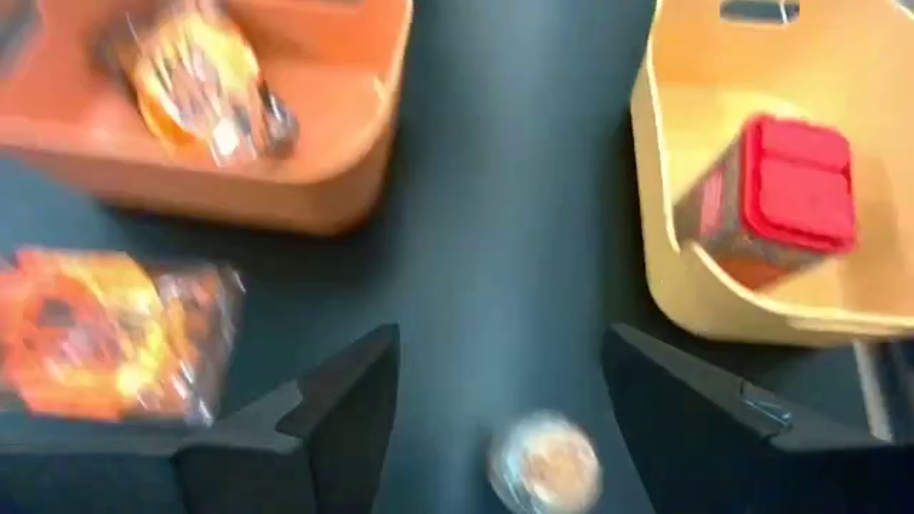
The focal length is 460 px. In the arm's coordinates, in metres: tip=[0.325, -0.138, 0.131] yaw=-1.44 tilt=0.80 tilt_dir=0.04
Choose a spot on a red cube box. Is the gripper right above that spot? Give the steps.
Red cube box: at (773, 196)
Spot straight below the gripper: (455, 415)
Error right in the picture ≈ 0.127 m
Error up in the picture ≈ 0.078 m
Picture right, in the arm's axes = (cos(yaw), sin(yaw)) = (cos(-1.44), sin(-1.44)) = (0.130, -0.991)
Picture up, in the arm's axes = (-sin(yaw), cos(yaw)) = (0.991, 0.130)
Move = error right × picture right + error up × picture up = 0.127 × (0.130, -0.991) + 0.078 × (0.991, 0.130) = (0.094, -0.116) m
Target = tip + move = (0.325, -0.138) + (0.094, -0.116) = (0.419, -0.254) m
Distance to move = √(0.094² + (-0.116)²) = 0.149 m
Lined up (within 0.02 m)? 0.149 ≥ 0.02, so no
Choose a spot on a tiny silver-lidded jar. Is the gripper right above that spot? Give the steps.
Tiny silver-lidded jar: at (543, 461)
Spot straight below the gripper: (455, 415)
Error right in the picture ≈ 0.027 m
Error up in the picture ≈ -0.024 m
Picture right, in the arm's axes = (cos(yaw), sin(yaw)) = (cos(-1.44), sin(-1.44)) = (0.130, -0.991)
Picture up, in the arm's axes = (-sin(yaw), cos(yaw)) = (0.991, 0.130)
Move = error right × picture right + error up × picture up = 0.027 × (0.130, -0.991) + (-0.024) × (0.991, 0.130) = (-0.020, -0.030) m
Target = tip + move = (0.325, -0.138) + (-0.020, -0.030) = (0.305, -0.168) m
Distance to move = √((-0.020)² + (-0.030)²) = 0.036 m
Lined up (within 0.02 m)? 0.036 ≥ 0.02, so no
